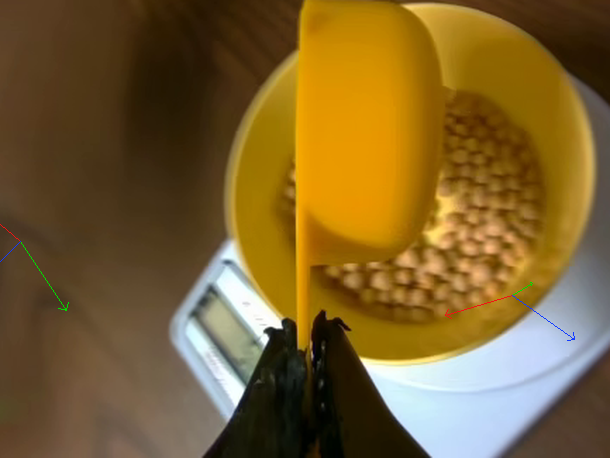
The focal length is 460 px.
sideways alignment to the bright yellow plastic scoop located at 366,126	right: 1.5 centimeters
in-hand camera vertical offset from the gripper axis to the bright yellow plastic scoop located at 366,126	up: 4.6 centimeters
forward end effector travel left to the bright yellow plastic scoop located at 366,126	2.1 centimeters
